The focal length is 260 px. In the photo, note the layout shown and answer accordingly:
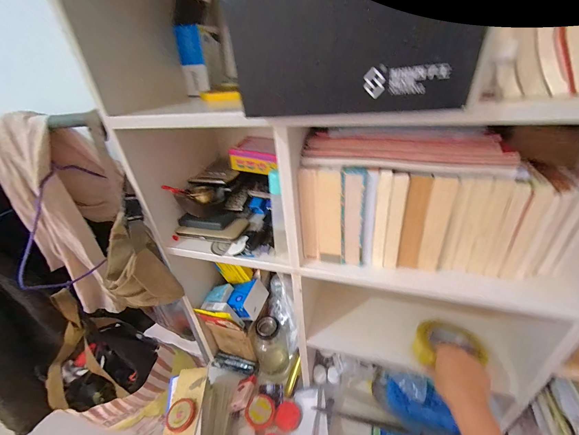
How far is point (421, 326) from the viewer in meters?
0.525

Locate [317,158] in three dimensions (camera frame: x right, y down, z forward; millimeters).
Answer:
(44, -93, 411)

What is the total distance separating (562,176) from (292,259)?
409 mm

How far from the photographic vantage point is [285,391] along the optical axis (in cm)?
68.6

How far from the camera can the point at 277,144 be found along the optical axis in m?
0.356

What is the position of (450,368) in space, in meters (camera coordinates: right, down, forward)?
(0.245, 0.229, 0.397)

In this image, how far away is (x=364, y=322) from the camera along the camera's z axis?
63.9 cm

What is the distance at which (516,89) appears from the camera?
268 mm

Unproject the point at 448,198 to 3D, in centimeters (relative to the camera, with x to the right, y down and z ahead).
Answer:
(22.5, -2.7, 36.7)

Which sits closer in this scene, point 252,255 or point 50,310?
point 252,255

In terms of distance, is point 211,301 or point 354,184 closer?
point 354,184

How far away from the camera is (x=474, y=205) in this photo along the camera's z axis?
1.211 ft

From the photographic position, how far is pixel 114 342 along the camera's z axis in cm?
70.1

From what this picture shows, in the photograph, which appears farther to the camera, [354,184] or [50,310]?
[50,310]

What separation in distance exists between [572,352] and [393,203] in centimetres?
34.2

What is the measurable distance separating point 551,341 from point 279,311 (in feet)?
1.722

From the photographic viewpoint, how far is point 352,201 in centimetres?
40.1

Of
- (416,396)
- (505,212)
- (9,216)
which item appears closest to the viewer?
(505,212)

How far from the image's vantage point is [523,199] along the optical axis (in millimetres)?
342

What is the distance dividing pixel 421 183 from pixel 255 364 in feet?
2.161

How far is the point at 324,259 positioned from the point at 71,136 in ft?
1.911

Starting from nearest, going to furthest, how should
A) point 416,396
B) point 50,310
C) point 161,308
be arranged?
point 416,396, point 50,310, point 161,308

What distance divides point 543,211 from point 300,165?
0.334 metres
